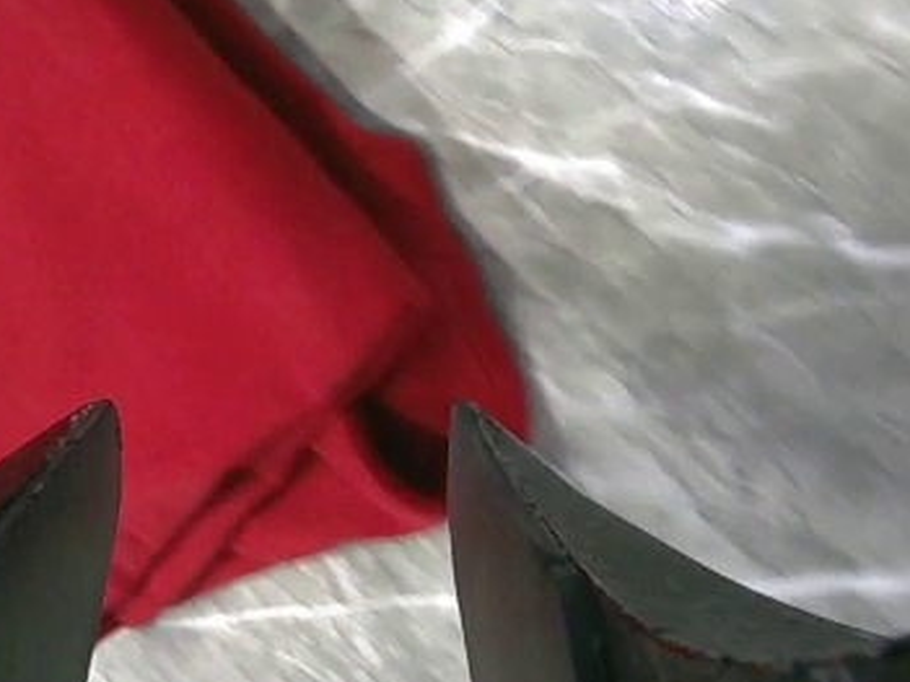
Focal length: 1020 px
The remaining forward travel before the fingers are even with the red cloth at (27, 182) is 84 millimetres.
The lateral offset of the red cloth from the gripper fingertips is 60 millimetres left.
